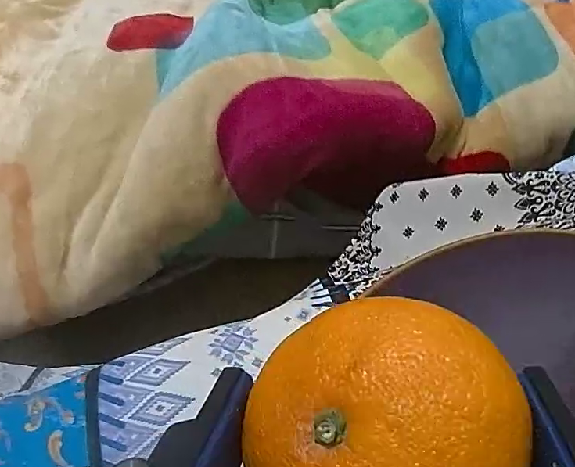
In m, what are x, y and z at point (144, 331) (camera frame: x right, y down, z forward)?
(-0.114, 0.074, 0.359)

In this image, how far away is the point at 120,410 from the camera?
17.8cm

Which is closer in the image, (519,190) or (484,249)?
(484,249)

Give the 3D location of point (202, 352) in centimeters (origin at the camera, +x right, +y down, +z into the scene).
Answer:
(-3.5, 4.7, 18.8)

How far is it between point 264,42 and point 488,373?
0.323m

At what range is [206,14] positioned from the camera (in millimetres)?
392

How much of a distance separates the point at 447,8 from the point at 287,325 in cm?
34.4

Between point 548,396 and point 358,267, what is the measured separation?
19.3cm

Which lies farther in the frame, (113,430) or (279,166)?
(279,166)

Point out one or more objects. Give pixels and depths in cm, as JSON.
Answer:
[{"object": "round dark purple plate", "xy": [508, 264], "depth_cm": 16.7}, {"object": "colourful blanket", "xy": [306, 23], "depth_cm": 42.0}]

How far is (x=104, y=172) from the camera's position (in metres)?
0.347

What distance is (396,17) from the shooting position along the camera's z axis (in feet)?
1.268

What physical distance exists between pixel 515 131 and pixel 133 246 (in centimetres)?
31.0

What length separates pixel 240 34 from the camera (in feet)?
1.157

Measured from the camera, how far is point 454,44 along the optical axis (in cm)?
37.9

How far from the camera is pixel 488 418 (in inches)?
3.04

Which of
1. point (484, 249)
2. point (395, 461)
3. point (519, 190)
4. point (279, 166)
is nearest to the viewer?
point (395, 461)

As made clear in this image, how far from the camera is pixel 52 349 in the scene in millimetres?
354
